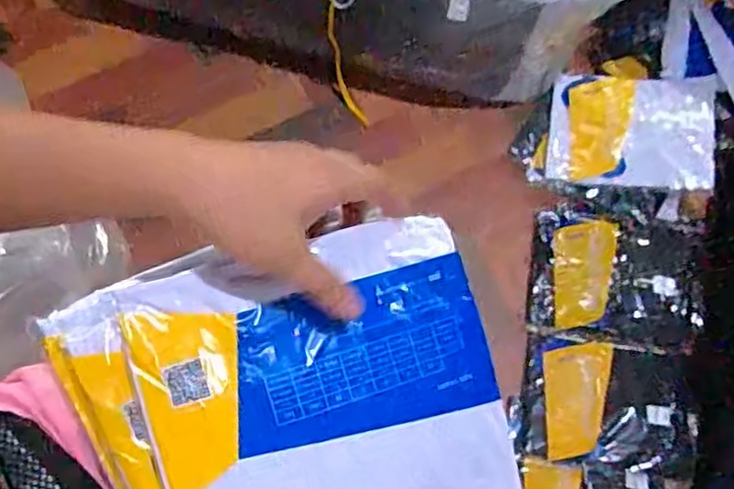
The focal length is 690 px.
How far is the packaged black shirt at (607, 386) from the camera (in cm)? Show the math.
Edge pixels: (514, 402), (682, 402)
Real size: about 25.5 cm
Size in the image = 682 - 514 = 168 px
Distance from the camera = focal length * real size / size in the image = 690 * 25.5 / 168 = 104.7 cm
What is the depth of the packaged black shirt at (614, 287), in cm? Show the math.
Edge pixels: (527, 284), (700, 284)
Real size: about 27.2 cm
Size in the image = 700 - 527 = 173 px
Distance from the camera = focal length * real size / size in the image = 690 * 27.2 / 173 = 108.5 cm
